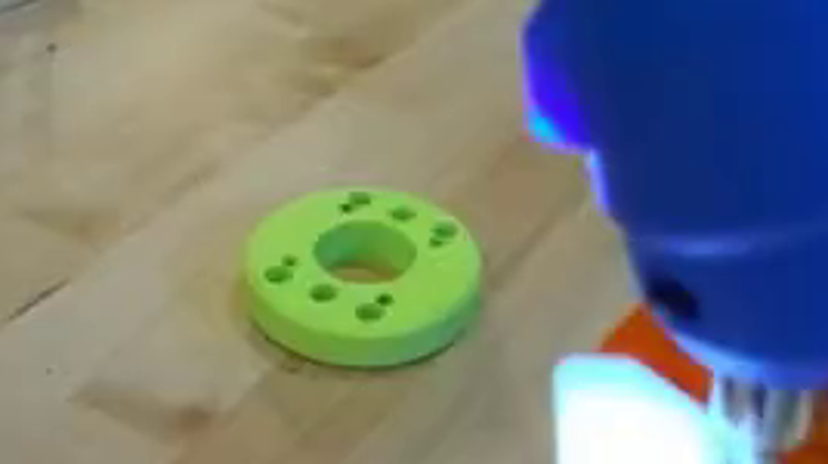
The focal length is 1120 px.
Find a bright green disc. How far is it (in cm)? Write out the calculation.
Position in the image: (363, 264)
Endpoints: (245, 278), (480, 278)
Size in the image = 480 - 245 = 235 px
Physical size: about 8.5 cm
Depth = focal length * physical size / size in the image = 1120 * 8.5 / 235 = 40.5 cm
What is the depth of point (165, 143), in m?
0.502
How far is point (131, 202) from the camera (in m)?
0.464
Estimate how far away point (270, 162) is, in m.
0.498
